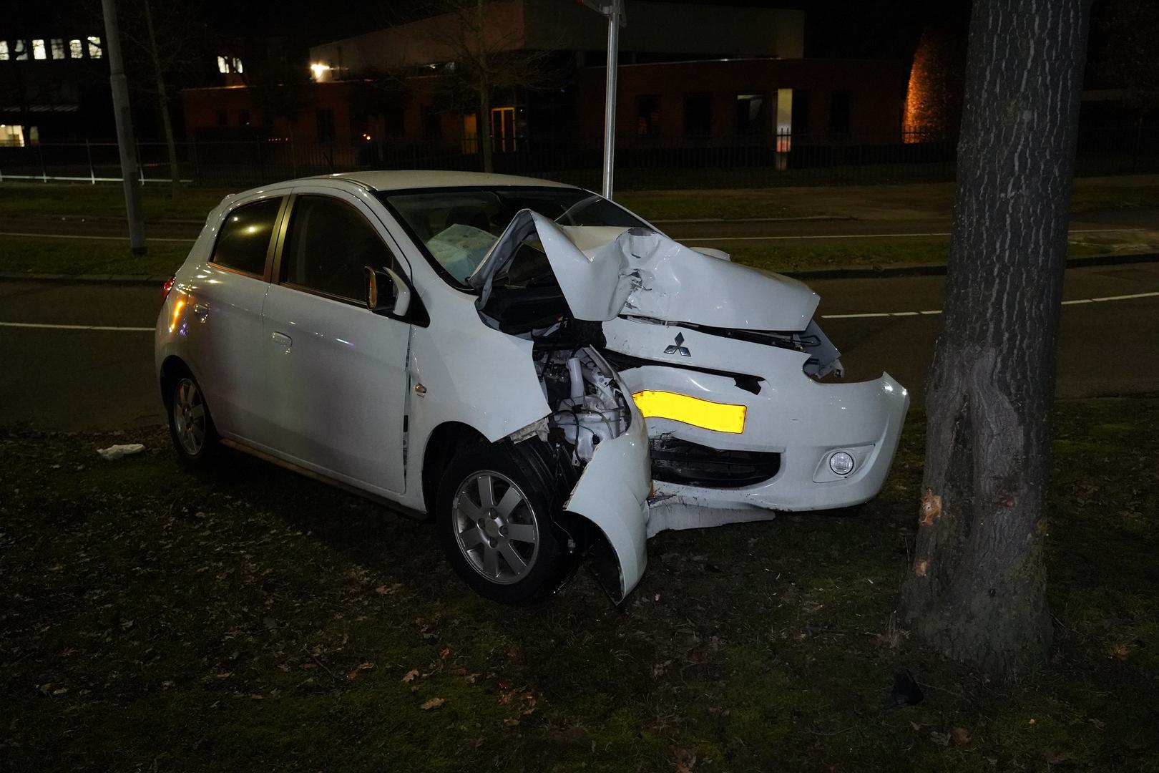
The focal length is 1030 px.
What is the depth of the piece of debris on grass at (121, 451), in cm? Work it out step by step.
Opposite edges: (101, 457), (143, 444)
Real span ~ 27.9 cm
Span in pixels = sqrt((143 - 101)**2 + (457 - 444)**2) = 44 px
Distance = focal length * real span / span in pixels = 1030 * 27.9 / 44 = 653.1 cm
